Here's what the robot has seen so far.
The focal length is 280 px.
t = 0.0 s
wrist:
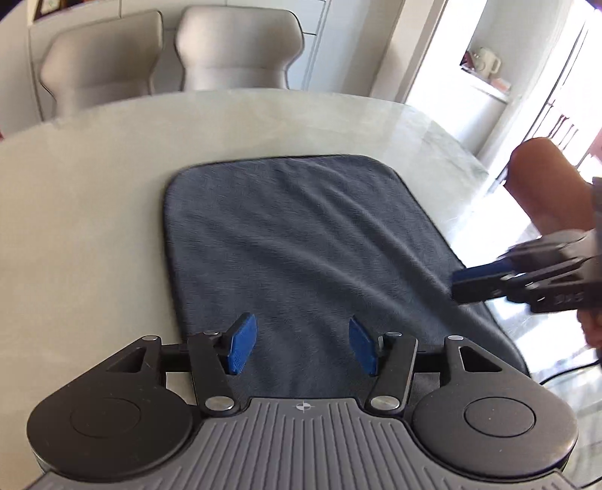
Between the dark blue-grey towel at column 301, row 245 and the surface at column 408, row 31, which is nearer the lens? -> the dark blue-grey towel at column 301, row 245
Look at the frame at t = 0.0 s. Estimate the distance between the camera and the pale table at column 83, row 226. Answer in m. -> 0.209 m
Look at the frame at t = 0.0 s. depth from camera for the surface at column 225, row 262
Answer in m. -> 0.223 m
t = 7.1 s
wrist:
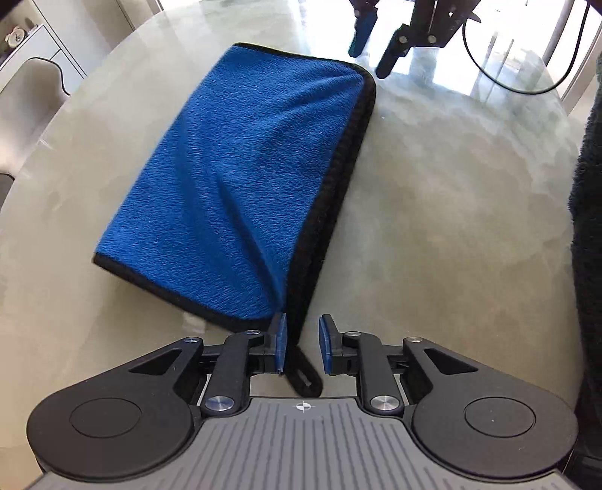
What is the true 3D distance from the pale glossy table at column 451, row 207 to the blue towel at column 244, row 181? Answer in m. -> 0.155 m
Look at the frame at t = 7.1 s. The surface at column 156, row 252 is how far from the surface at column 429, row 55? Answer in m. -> 0.361 m
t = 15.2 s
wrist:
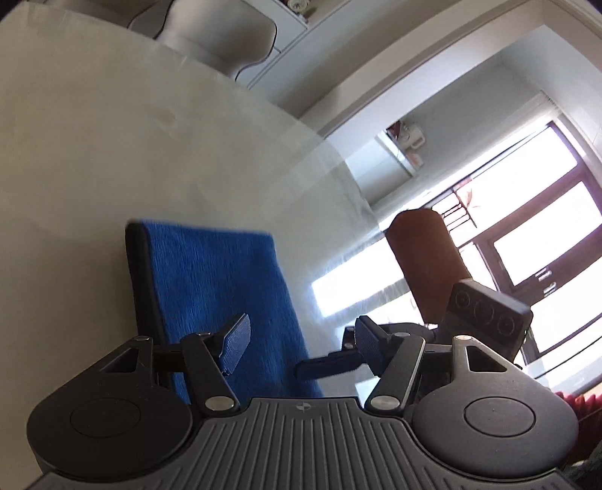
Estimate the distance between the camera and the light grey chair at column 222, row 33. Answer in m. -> 0.738 m
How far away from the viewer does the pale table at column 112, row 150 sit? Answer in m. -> 0.190 m
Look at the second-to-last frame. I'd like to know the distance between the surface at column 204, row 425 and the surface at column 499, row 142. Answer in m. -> 0.297 m
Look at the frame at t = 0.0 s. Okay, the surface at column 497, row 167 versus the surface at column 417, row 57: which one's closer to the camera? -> the surface at column 417, row 57
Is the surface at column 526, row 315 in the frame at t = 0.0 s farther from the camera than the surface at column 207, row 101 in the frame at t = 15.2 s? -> no
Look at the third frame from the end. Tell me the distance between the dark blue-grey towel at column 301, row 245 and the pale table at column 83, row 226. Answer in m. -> 0.214 m
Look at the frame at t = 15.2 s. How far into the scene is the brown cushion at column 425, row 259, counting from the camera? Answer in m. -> 0.907 m
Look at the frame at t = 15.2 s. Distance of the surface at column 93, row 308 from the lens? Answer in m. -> 0.130 m
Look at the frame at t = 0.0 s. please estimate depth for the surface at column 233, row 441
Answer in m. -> 0.048 m
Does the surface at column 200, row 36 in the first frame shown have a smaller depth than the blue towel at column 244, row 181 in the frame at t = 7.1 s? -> no
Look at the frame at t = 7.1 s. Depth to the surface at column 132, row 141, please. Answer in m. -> 0.257 m
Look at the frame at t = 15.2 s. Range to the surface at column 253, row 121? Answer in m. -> 0.436 m
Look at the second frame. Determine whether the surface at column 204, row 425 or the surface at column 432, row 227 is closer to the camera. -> the surface at column 204, row 425
